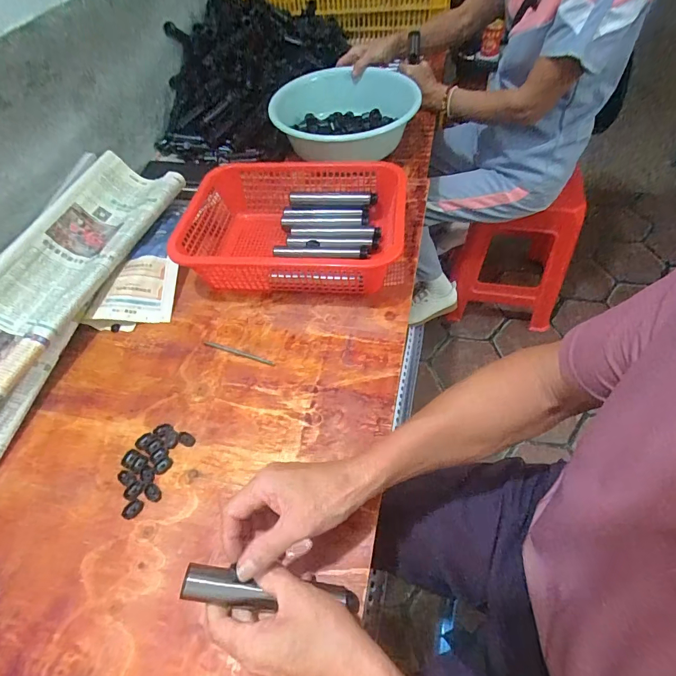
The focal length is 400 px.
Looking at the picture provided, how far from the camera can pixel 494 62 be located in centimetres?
127.6

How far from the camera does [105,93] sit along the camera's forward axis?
752mm

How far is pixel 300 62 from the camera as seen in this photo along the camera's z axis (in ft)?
3.182

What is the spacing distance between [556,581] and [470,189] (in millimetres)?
870

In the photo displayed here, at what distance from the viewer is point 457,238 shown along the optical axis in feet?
4.273

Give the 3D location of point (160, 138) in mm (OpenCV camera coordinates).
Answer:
(-386, -433, 859)

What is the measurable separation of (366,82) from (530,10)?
1.083 feet

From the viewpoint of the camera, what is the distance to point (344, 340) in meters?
0.556

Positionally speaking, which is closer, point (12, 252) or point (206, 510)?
point (206, 510)

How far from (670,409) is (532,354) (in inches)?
6.42

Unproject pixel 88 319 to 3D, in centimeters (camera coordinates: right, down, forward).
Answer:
(-36.9, -2.7, 58.7)

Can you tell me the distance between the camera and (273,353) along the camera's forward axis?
1.819ft

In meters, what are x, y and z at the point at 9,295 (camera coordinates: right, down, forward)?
(-0.471, -0.060, 0.569)

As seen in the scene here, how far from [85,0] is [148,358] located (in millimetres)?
636

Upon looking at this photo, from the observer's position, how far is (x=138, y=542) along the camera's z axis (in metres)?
0.419

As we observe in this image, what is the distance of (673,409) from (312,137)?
682 mm

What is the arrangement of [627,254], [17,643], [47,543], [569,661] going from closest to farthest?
[569,661], [17,643], [47,543], [627,254]

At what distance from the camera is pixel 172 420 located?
503 millimetres

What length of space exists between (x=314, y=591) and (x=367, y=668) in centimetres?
6.3

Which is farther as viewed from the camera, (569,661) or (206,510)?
(206,510)

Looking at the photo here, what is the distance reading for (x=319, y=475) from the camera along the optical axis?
0.355 meters

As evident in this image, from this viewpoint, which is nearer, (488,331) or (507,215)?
(507,215)

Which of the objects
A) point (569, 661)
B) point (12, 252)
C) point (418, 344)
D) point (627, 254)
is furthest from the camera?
point (627, 254)
